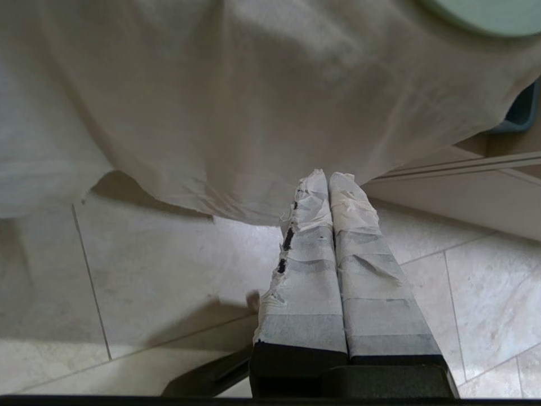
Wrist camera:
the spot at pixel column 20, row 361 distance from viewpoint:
56cm
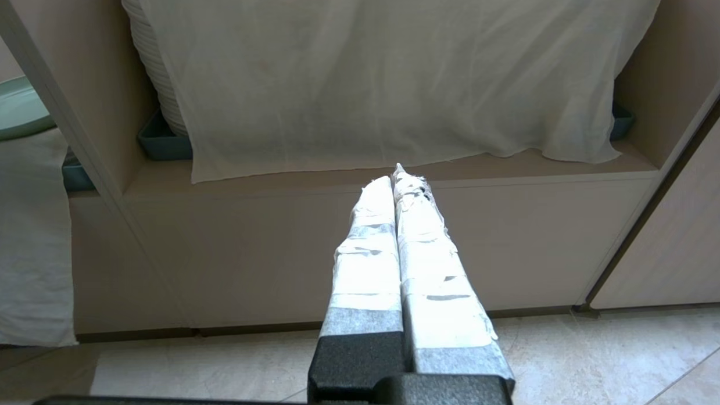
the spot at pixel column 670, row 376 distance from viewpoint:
68cm
